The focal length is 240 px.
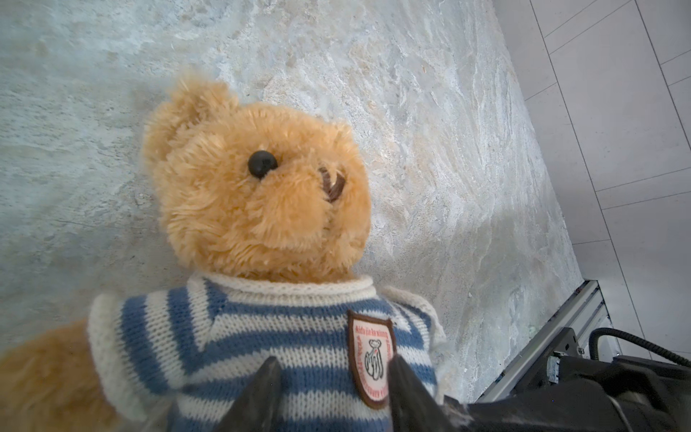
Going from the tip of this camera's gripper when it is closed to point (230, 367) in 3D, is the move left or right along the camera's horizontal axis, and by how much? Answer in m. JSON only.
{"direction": "left", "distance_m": 0.041}

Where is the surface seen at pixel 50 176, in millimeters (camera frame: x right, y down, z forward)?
(-163, -30, 139)

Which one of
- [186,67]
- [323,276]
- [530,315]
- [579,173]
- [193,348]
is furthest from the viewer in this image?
[579,173]

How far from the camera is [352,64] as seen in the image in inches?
11.06

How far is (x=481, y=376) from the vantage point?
290 mm

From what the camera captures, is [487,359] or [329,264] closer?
[329,264]

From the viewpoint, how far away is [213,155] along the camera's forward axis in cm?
11.6

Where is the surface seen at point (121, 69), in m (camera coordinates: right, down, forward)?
(-0.146, -0.104, 0.167)

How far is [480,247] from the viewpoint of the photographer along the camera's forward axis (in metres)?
0.340

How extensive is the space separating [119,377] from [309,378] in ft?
0.245

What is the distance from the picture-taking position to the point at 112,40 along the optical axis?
6.59 inches

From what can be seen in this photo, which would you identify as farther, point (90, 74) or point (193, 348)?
point (90, 74)

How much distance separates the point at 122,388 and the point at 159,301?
0.032 meters

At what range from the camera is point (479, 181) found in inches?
14.64

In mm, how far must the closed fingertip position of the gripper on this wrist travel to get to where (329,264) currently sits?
47

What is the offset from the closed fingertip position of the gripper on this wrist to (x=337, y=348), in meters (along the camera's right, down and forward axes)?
(0.003, -0.002, 0.013)

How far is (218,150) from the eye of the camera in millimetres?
116

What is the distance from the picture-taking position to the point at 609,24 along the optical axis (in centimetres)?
45.9

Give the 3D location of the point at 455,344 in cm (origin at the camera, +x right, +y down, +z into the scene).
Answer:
(14.2, 12.4, 27.8)

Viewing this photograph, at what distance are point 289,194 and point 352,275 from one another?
60 millimetres

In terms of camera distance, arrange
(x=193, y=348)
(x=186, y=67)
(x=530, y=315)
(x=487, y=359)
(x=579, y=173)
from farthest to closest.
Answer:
1. (x=579, y=173)
2. (x=530, y=315)
3. (x=487, y=359)
4. (x=186, y=67)
5. (x=193, y=348)

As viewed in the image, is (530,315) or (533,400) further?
(530,315)

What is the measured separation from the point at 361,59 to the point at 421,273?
249 mm

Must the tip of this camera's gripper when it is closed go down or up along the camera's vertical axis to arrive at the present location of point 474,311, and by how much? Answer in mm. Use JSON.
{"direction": "down", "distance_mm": 46}

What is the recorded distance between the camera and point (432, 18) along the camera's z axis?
0.395 meters

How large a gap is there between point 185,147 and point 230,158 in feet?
0.078
